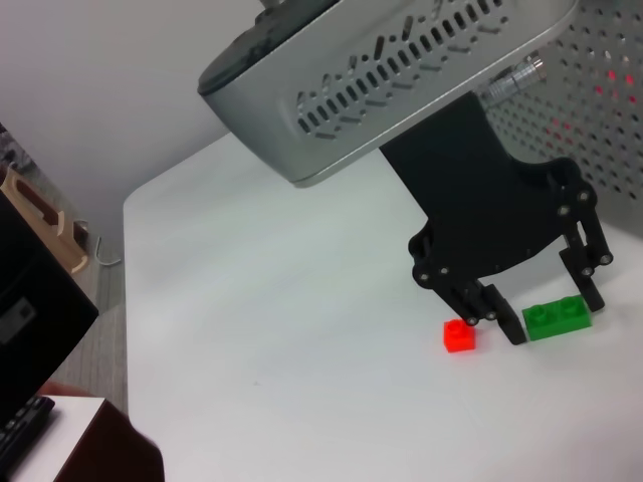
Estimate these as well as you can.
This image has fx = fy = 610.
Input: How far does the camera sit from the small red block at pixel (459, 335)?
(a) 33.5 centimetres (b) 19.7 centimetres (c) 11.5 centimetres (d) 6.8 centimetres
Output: a
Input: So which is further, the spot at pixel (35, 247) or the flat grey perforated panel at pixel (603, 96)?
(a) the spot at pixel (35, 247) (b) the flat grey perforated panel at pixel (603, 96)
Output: a
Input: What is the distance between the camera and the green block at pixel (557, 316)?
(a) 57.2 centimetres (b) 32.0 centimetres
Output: b
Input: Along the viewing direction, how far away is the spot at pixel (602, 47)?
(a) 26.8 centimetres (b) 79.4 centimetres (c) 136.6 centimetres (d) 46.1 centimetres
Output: a
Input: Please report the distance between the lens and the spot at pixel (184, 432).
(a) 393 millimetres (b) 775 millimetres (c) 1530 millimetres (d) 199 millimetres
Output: a
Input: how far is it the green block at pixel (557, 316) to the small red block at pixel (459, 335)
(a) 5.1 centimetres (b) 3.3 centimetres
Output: a
